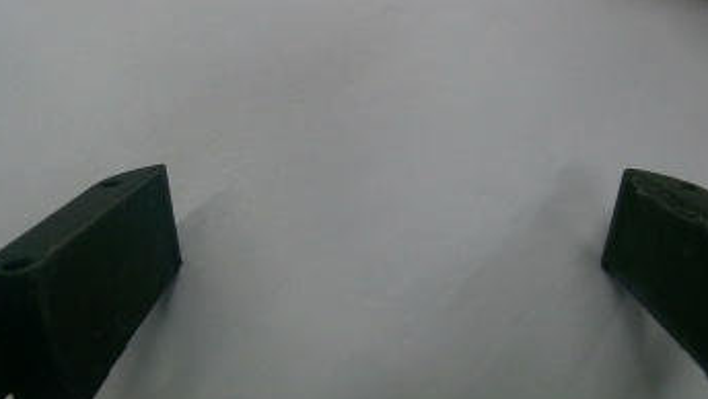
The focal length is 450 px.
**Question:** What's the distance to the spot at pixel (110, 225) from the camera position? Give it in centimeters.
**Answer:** About 6.8 centimeters.

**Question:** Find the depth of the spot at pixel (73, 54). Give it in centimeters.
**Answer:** About 11.9 centimeters.

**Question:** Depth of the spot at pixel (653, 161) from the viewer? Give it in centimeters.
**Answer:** About 11.0 centimeters.

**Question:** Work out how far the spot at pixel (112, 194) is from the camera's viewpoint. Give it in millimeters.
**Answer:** About 73 millimeters.

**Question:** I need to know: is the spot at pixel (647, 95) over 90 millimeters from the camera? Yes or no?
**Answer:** Yes.

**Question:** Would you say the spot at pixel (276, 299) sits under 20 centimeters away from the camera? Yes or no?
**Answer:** Yes.

